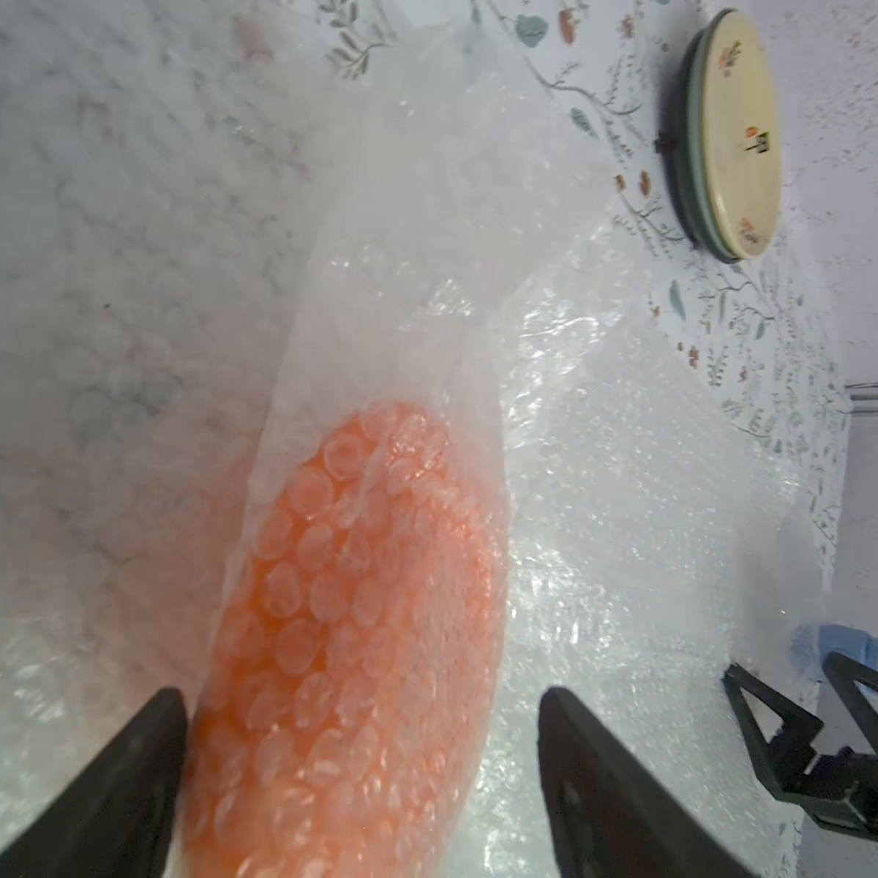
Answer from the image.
1. Along the line the hand is pointing, how far ahead of the fingertips does the cream plate at pixel x=739, y=129 lie (inches)? No need to be exact.
Around 12 inches to go.
2. The cream plate at pixel x=739, y=129 is on the left or the right of the end effector?
Looks like right.
